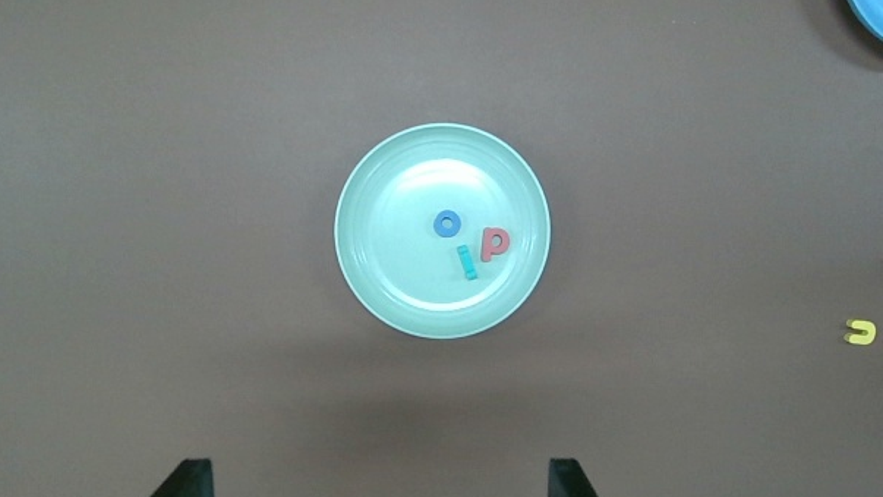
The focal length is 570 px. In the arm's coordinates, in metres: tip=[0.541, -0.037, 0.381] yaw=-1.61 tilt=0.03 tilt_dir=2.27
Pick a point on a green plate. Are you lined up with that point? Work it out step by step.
Green plate: at (393, 273)
Going straight down, the gripper lands at: (418, 276)
Gap right in the picture ≈ -0.024 m
Gap up in the picture ≈ 0.003 m
Picture right, in the arm's axes = (cos(yaw), sin(yaw)) = (cos(-1.61), sin(-1.61)) = (-0.039, -0.999)
Picture up, in the arm's axes = (-sin(yaw), cos(yaw)) = (0.999, -0.039)
Move = gap right × picture right + gap up × picture up = -0.024 × (-0.039, -0.999) + 0.003 × (0.999, -0.039) = (0.004, 0.024) m
New position = tip + move = (0.541, -0.037) + (0.004, 0.024) = (0.545, -0.013) m
Length of the move = √(0.004² + 0.024²) = 0.024 m
Lined up (within 0.02 m)? 0.024 ≥ 0.02, so no
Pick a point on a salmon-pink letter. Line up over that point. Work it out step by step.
Salmon-pink letter: at (494, 244)
Going straight down, the gripper lands at: (418, 276)
Gap right in the picture ≈ 0.072 m
Gap up in the picture ≈ 0.030 m
Picture right, in the arm's axes = (cos(yaw), sin(yaw)) = (cos(-1.61), sin(-1.61)) = (-0.039, -0.999)
Picture up, in the arm's axes = (-sin(yaw), cos(yaw)) = (0.999, -0.039)
Move = gap right × picture right + gap up × picture up = 0.072 × (-0.039, -0.999) + 0.030 × (0.999, -0.039) = (0.027, -0.073) m
New position = tip + move = (0.541, -0.037) + (0.027, -0.073) = (0.568, -0.110) m
Length of the move = √(0.027² + (-0.073)²) = 0.078 m
Lined up already (within 0.02 m)? 0.078 ≥ 0.02, so no
